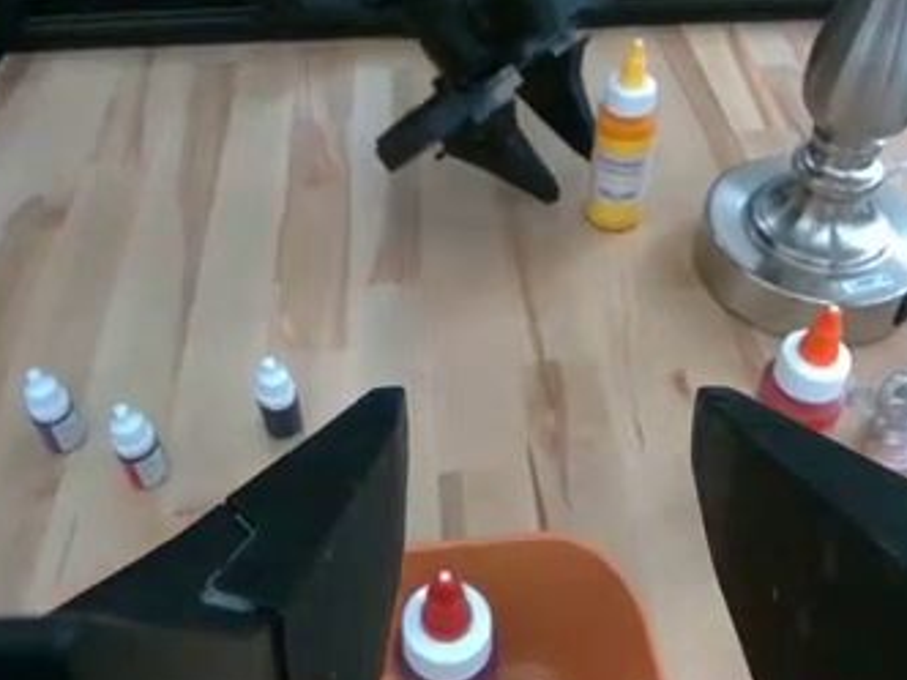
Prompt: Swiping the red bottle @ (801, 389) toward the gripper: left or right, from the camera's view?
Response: left

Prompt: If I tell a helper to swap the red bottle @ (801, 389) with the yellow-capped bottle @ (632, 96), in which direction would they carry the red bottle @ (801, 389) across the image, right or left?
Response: left

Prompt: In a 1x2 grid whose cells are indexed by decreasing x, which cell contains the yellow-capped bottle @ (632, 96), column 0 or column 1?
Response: column 0

